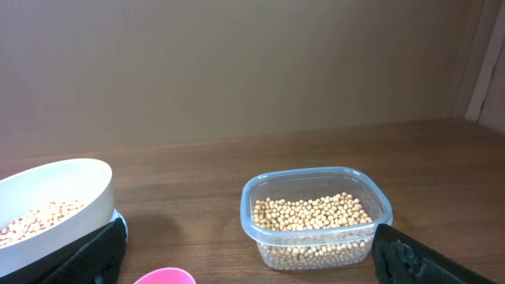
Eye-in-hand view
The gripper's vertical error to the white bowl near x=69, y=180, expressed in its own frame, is 13.2 cm down.
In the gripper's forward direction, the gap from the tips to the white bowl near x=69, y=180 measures 23.6 cm.
